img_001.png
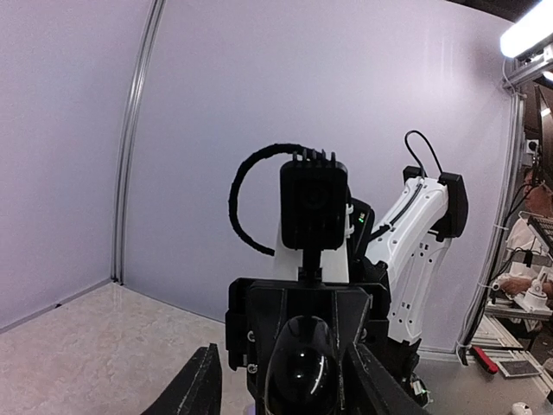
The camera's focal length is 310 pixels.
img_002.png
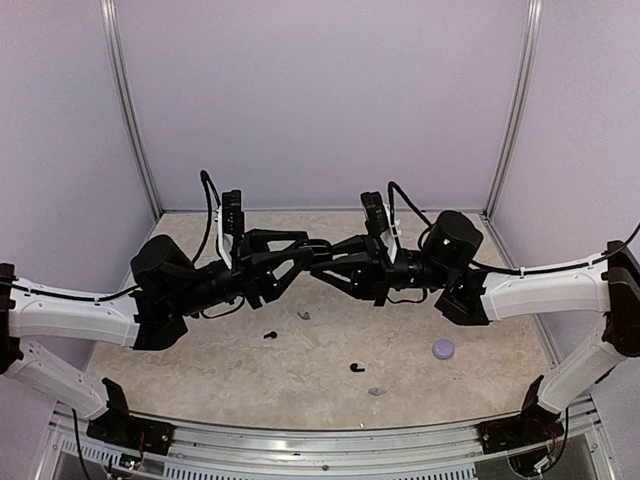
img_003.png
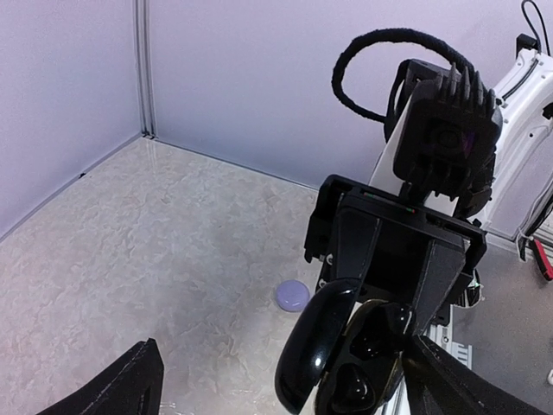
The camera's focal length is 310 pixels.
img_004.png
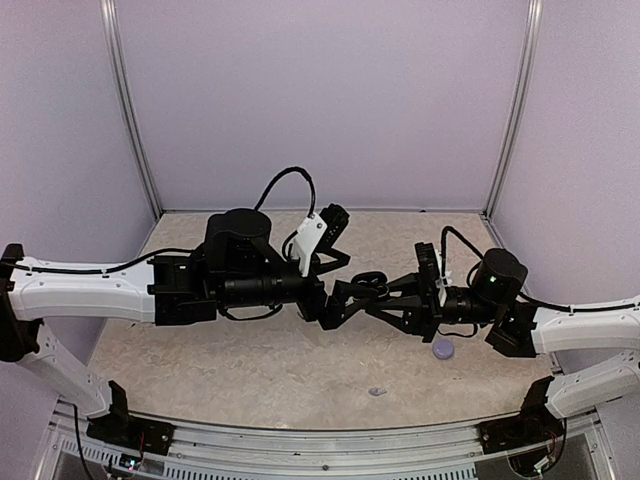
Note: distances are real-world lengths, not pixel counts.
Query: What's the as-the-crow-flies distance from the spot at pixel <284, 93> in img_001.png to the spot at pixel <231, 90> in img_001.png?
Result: approx. 139 millimetres
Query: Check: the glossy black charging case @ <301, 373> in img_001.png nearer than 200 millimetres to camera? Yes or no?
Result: yes
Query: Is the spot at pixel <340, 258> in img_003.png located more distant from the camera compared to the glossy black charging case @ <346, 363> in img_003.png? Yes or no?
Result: yes
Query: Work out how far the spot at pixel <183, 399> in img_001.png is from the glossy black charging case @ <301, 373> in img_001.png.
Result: approx. 37 millimetres
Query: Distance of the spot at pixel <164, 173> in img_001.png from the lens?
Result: approx. 794 millimetres
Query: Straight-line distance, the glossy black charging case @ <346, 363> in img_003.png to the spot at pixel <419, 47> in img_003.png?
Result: approx. 566 millimetres
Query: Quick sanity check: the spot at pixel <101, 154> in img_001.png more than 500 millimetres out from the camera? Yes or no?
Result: yes
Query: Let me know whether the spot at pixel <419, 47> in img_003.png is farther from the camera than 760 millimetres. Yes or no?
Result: no
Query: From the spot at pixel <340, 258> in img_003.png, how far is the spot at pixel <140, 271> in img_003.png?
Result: approx. 397 millimetres
